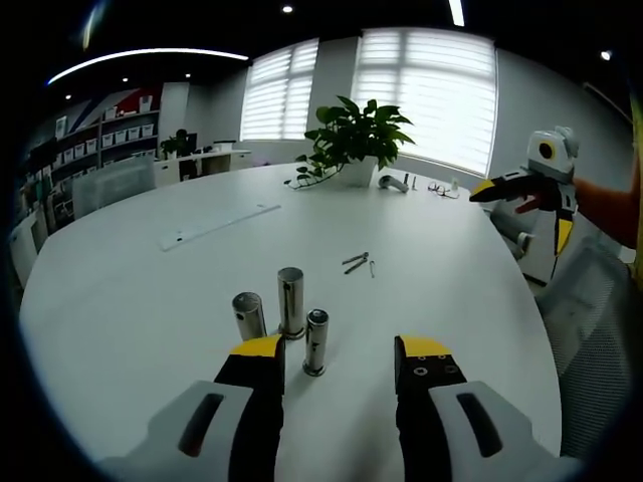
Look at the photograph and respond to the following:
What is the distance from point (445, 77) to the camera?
1513mm

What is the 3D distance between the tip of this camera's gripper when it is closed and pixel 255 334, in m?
0.059

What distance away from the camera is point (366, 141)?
2.174ft

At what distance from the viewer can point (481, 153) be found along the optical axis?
5.409ft

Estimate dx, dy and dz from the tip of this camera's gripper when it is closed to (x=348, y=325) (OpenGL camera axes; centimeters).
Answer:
(0.8, -2.0, -7.8)

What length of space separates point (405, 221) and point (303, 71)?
3.210 metres

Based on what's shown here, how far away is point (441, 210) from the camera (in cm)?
66.2

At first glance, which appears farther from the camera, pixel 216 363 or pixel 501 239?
pixel 501 239

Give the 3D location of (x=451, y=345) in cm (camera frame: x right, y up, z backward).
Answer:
(11.6, -10.2, -17.2)

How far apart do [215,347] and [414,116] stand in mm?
2480

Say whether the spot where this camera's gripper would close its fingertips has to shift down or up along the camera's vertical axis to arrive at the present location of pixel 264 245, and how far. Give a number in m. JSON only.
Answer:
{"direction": "up", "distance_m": 0.057}

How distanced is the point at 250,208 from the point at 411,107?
88.35 inches

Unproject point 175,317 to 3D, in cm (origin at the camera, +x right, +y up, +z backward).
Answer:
(-16.3, -7.4, -16.0)

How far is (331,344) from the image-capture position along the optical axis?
17.1cm

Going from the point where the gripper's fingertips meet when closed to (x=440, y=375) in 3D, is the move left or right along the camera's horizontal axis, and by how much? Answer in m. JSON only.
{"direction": "right", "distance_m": 0.040}

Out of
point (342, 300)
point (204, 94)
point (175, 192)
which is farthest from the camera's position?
point (204, 94)

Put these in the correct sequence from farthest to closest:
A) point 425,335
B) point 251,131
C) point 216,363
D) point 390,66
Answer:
point 251,131
point 390,66
point 425,335
point 216,363

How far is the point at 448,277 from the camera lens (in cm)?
28.6

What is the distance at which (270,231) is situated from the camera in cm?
36.2

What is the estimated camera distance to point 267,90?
279.6 cm

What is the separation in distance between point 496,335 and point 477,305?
56mm

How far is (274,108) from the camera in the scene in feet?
9.336

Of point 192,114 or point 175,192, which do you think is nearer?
point 175,192

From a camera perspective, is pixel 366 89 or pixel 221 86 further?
pixel 221 86

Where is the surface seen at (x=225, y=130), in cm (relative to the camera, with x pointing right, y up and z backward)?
(-233.4, 242.4, -355.7)

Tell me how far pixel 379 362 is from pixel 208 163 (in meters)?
3.783

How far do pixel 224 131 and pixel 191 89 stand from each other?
175.8 centimetres
